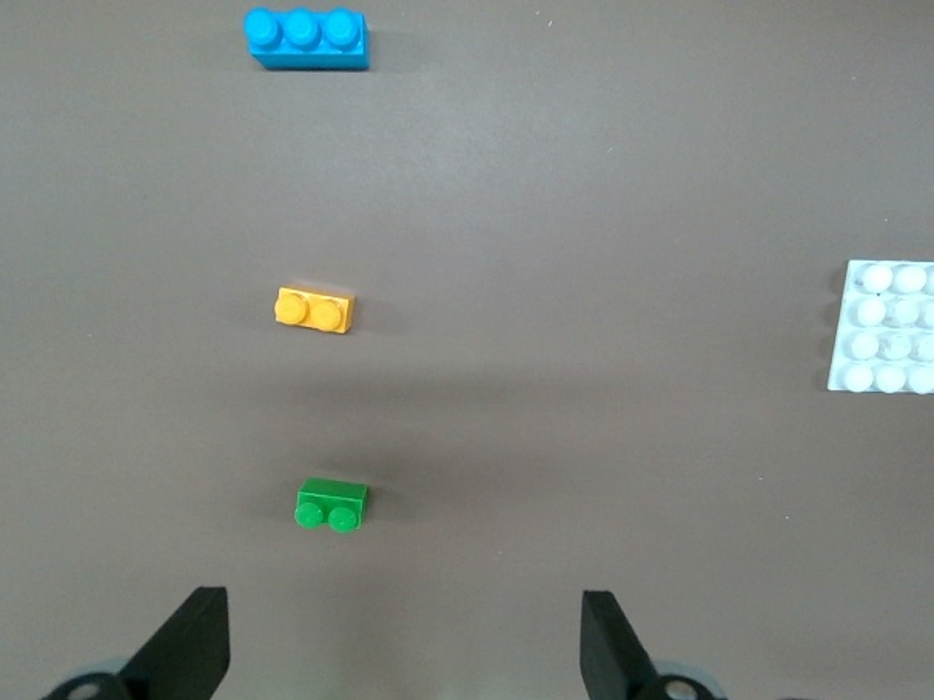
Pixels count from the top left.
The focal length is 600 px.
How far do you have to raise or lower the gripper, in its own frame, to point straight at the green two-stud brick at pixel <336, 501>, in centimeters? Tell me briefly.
Move the gripper 9.4 centimeters down.
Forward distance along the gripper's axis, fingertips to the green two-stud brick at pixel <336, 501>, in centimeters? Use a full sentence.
Depth-wise, along the approach, the green two-stud brick at pixel <336, 501> lies in front of the fingers by 40.5 centimeters.
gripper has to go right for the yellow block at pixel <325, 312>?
No
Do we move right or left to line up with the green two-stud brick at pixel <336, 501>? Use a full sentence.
Aligning the TCP with the green two-stud brick at pixel <336, 501> requires a shift to the left.
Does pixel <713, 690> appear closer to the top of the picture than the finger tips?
No.
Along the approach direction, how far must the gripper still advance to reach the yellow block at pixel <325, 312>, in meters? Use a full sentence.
Along the gripper's pointing direction, the yellow block at pixel <325, 312> lies ahead of the fingertips by 0.375 meters.
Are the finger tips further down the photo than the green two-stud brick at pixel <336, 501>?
Yes.
